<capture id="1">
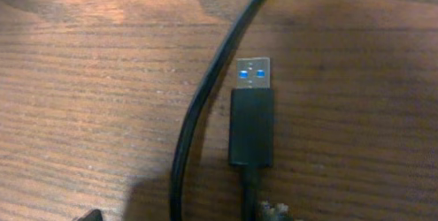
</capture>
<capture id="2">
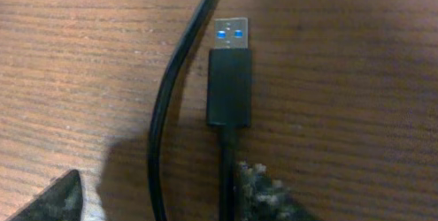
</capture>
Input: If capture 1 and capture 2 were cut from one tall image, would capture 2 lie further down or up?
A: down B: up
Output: A
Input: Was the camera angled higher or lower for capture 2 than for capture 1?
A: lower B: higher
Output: A
